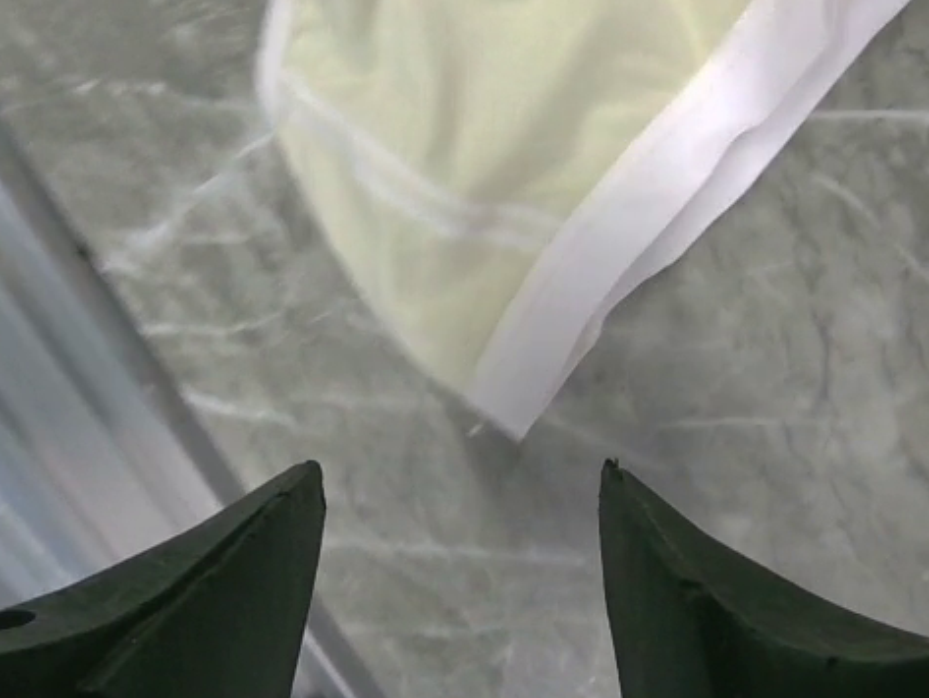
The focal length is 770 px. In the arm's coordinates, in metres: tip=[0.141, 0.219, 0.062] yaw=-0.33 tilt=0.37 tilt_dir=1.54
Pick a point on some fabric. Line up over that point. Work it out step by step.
Fabric: pixel (519, 109)
Going straight down, the gripper lands at: (473, 421)
Offset right in the picture ≈ 0.008 m
Offset up in the picture ≈ 0.065 m
Picture right, in the arm's axes = (cos(yaw), sin(yaw)) = (cos(-0.33), sin(-0.33)) = (0.946, -0.324)
Picture up, in the arm's axes = (-sin(yaw), cos(yaw)) = (0.324, 0.946)
Move = offset right × picture right + offset up × picture up = 0.008 × (0.946, -0.324) + 0.065 × (0.324, 0.946) = (0.029, 0.059) m
Target = tip + move = (0.141, 0.219) + (0.029, 0.059) = (0.170, 0.278) m
Length of the move = √(0.029² + 0.059²) = 0.066 m
Lined up before moving (within 0.02 m)? 0.066 ≥ 0.02, so no
